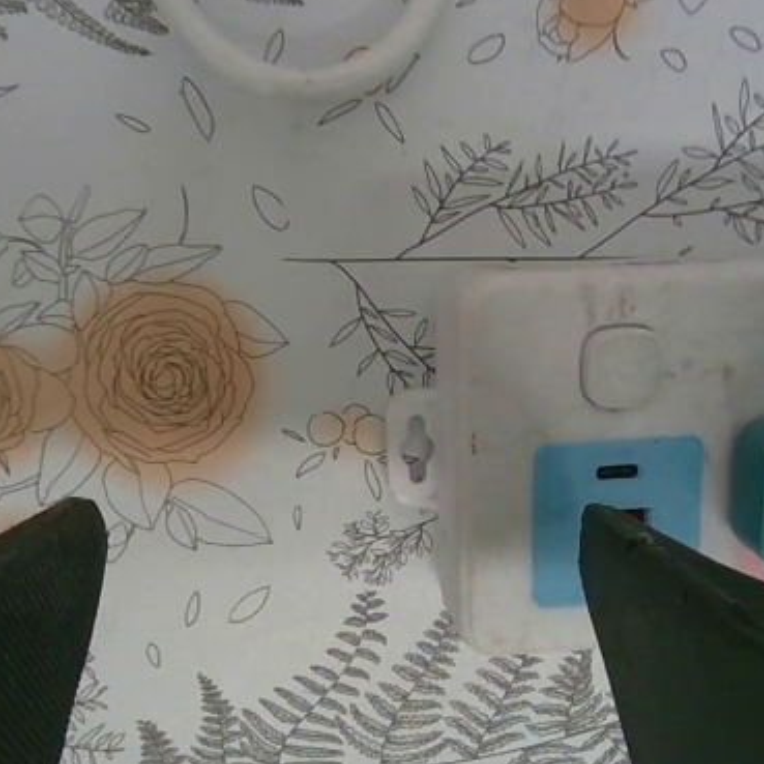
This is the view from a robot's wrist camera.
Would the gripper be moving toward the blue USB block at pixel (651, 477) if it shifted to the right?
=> Yep
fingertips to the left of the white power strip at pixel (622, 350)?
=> Yep
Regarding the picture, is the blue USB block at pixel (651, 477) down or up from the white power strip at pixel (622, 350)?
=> Down
